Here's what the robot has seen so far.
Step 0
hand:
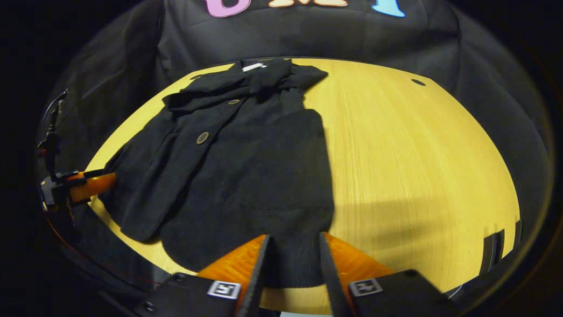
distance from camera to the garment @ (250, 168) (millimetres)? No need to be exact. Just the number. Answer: 192
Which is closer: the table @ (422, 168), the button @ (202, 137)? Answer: table
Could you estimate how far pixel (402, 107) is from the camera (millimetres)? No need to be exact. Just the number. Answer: 289
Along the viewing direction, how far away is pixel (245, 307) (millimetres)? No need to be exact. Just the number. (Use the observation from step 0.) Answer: 46
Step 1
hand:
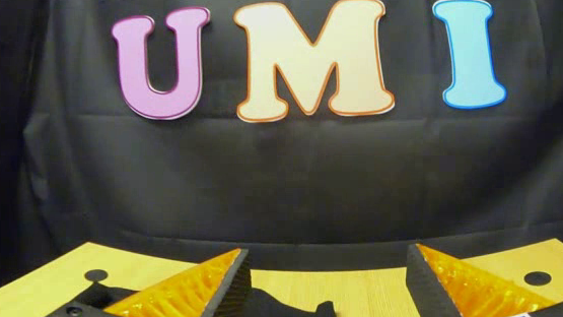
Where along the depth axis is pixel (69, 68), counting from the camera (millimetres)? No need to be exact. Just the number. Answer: 793
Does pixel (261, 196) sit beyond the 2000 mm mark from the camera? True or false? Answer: false
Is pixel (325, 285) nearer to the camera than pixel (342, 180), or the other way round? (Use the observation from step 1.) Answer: pixel (325, 285)
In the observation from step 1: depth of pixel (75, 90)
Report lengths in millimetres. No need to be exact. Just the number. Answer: 799
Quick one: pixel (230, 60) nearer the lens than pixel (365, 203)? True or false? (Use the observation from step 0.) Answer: false
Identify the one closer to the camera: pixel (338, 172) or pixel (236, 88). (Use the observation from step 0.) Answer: pixel (338, 172)
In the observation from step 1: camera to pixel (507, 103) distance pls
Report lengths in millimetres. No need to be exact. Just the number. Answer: 643
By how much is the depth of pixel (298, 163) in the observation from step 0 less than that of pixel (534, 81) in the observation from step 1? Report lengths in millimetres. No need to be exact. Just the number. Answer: 435
